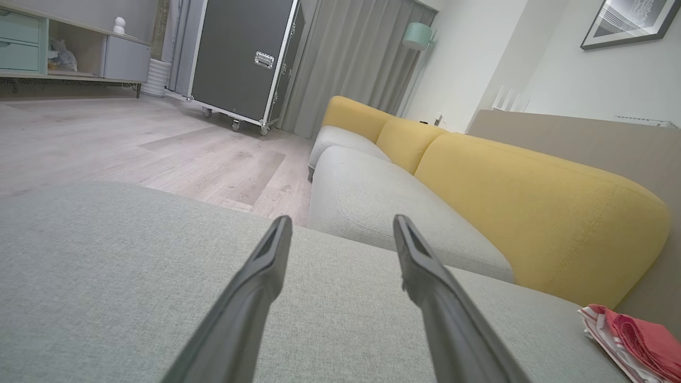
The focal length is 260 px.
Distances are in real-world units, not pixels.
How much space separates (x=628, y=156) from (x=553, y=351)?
956mm

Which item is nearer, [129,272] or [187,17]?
[129,272]

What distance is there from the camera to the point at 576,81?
139.5cm

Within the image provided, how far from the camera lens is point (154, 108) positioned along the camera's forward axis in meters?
2.20

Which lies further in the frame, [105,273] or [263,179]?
[263,179]

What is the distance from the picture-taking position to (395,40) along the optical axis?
3.27 m

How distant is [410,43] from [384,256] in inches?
125.01

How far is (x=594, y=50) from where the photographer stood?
1335 mm

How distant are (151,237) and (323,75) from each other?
3494mm

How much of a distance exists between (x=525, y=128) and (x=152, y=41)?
3.32 meters

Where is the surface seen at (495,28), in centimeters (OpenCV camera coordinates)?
(113.6, -127.0, 183.8)

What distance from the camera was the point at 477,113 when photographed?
1.80 m

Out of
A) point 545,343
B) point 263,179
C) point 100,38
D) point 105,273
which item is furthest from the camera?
point 100,38

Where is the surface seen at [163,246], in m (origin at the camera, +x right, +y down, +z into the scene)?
(-0.187, 0.047, 0.271)

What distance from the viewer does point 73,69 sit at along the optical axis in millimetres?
1745

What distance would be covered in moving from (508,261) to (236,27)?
2.56 metres

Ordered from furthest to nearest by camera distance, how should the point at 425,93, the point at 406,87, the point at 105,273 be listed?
the point at 406,87, the point at 425,93, the point at 105,273

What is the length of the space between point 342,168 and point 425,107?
2048 millimetres

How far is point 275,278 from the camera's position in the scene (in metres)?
0.08

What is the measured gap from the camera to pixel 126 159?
121.9 cm

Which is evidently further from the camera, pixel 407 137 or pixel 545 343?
pixel 407 137

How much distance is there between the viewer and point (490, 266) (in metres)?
0.70

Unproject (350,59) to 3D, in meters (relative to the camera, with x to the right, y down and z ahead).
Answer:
(0.132, -1.828, 3.300)
